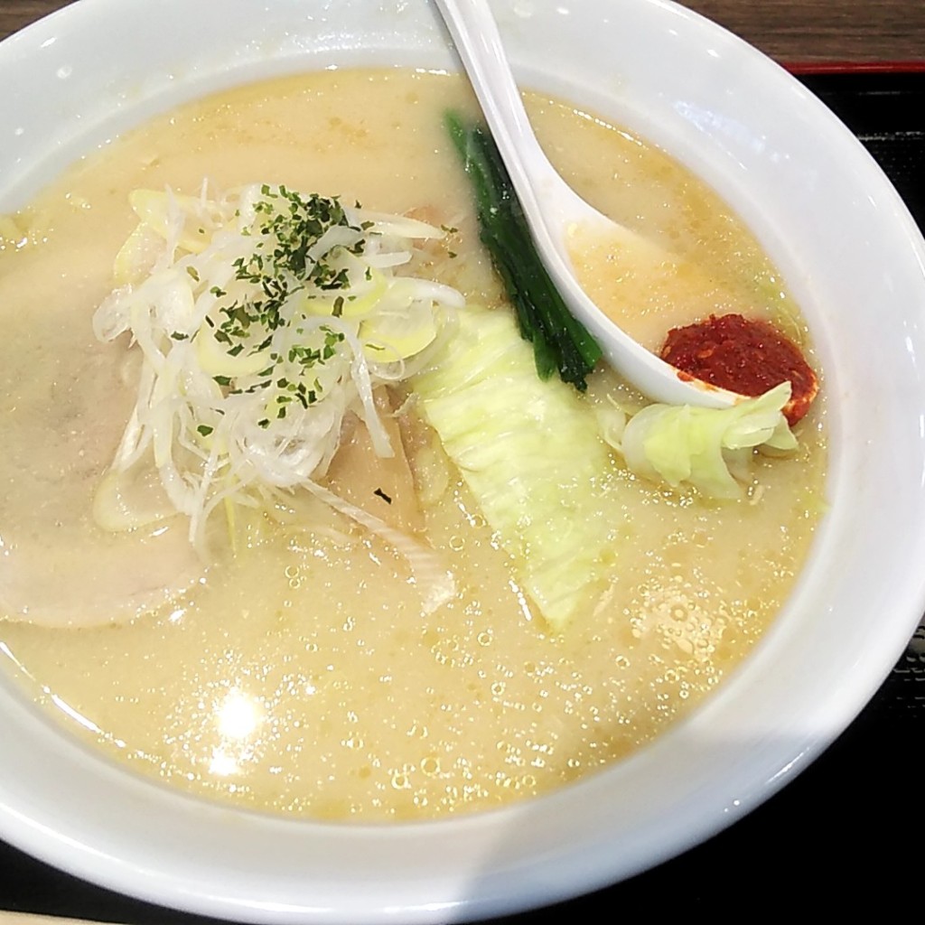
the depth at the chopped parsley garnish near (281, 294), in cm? The camera is 27.0 centimeters from the chopped parsley garnish near (281, 294).
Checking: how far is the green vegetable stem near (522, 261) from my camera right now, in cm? Roughly 30.1 centimeters from the viewpoint.
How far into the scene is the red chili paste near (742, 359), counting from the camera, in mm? Roughly 279 millimeters from the viewpoint.
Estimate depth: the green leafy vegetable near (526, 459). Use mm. It's 281 millimeters away.
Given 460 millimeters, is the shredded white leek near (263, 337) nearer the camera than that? Yes.
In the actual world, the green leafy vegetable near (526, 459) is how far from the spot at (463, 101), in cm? About 10.1 centimeters.
